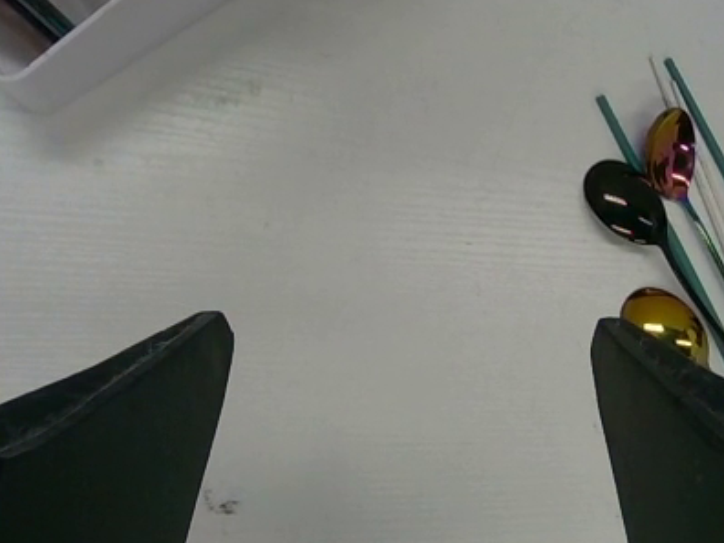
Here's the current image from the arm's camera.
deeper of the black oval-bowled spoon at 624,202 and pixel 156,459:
The black oval-bowled spoon at 624,202
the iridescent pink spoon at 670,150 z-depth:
36.8 cm
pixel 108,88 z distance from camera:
31.8 cm
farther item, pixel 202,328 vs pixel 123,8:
Pixel 123,8
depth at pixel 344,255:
34.6 cm
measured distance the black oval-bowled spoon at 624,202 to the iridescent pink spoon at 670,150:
3.7 cm
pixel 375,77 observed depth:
34.8 cm
